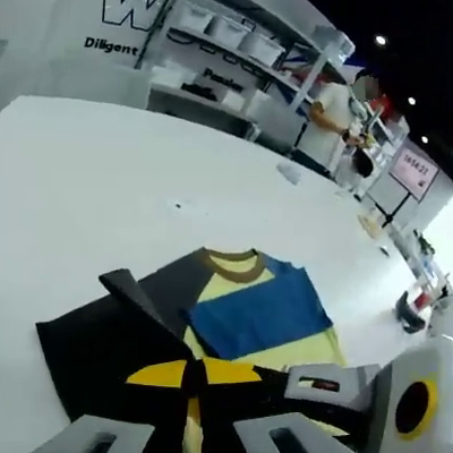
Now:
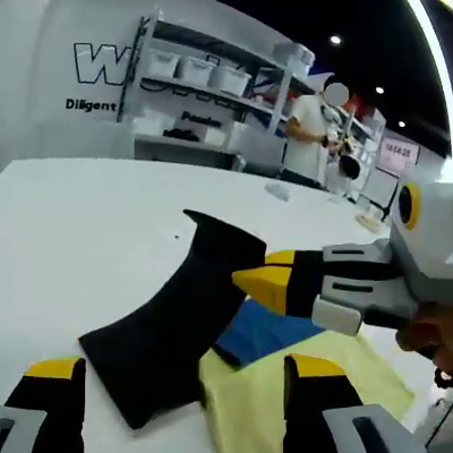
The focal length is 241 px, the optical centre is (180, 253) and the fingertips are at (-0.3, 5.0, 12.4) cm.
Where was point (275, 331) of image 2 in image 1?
[260, 329]
